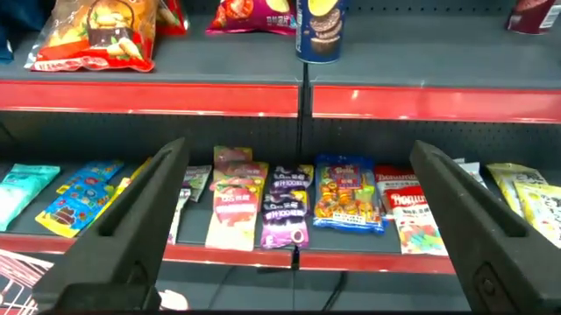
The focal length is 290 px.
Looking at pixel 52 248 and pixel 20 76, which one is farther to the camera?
pixel 52 248

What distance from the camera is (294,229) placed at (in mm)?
662

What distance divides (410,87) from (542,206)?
0.638m

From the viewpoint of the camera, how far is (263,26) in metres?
0.497

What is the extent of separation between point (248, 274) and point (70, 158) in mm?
684

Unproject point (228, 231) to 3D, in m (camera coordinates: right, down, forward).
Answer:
(-0.123, 0.163, 0.665)

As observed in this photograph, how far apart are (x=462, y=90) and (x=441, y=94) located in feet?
0.081

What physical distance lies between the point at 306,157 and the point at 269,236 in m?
0.275

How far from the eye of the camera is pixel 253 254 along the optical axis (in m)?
0.643

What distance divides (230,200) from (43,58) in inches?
17.40

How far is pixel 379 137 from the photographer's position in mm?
792

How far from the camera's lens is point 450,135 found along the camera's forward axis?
78.3 cm

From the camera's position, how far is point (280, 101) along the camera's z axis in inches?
14.71

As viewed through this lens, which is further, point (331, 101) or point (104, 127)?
point (104, 127)

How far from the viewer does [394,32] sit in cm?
51.0

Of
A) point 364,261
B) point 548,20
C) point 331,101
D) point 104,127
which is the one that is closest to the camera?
point 331,101

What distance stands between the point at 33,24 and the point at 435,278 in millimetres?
1296

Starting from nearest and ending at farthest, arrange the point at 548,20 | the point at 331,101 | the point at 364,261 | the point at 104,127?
the point at 331,101, the point at 548,20, the point at 364,261, the point at 104,127

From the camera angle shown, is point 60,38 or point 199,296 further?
point 199,296

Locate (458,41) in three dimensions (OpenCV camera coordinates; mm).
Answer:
(292, -198, 477)

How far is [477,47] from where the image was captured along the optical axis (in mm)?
454

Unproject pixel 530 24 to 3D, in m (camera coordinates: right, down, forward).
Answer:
(0.421, -0.232, 0.490)

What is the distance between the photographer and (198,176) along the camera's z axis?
2.593 feet
